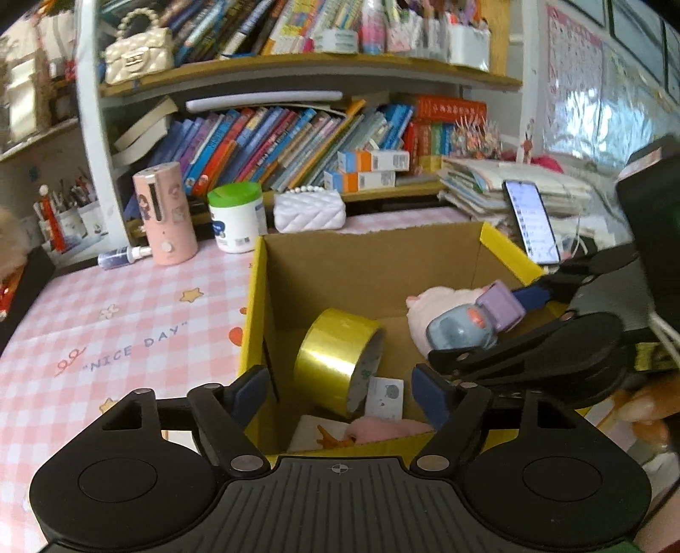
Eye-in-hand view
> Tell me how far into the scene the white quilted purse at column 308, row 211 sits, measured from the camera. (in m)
Approximately 0.525 m.
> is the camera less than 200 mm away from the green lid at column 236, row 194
No.
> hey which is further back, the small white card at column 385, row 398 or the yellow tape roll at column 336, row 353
The small white card.
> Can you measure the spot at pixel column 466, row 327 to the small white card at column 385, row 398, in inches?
Approximately 3.7 in.
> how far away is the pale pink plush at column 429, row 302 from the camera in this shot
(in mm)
Approximately 300 mm.
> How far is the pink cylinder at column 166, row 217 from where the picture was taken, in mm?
Approximately 436 mm.
